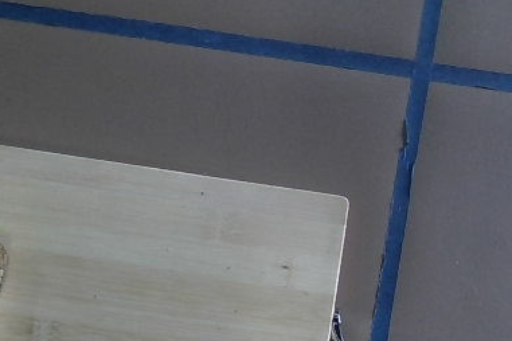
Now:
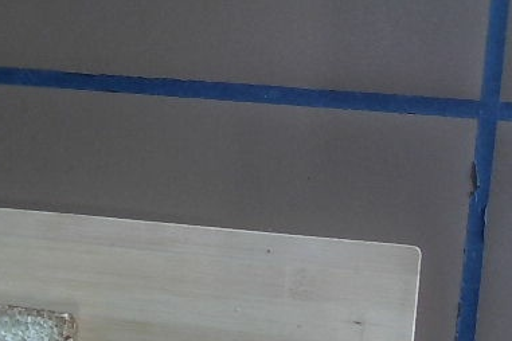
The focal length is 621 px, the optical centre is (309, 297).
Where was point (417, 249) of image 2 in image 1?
[345, 199]
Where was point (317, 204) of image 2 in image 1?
[253, 151]
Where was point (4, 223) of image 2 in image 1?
out of view
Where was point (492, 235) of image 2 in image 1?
[417, 191]
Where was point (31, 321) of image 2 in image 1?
out of view
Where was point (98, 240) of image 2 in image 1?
[32, 173]
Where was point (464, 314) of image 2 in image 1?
[387, 265]
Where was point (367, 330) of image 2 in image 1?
[294, 275]
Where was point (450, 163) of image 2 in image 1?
[382, 119]
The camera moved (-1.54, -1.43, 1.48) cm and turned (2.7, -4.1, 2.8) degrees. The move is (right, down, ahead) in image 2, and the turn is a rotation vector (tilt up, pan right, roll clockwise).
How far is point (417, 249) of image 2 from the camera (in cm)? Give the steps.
Match in image 1: (345, 199)
Lens distortion: small
Corrected for the turn = (345, 199) rotated by (-2.7, 4.1, -2.8) degrees = (385, 226)
Parallax in x = 385 - 417 = -32 px
Pixels from centre = 385 - 309 = 76 px
Depth = (focal length * move right - pixels from centre * move ahead) / parallax = (621 * (-1.54) - 76 * 1.48) / (-32) = (-956.34 - 112.48) / (-32) = -1068.82 / (-32) = 33.4 cm
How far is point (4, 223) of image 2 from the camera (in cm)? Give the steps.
Match in image 1: out of view, so can't triangulate
Depth ≈ 35.2 cm
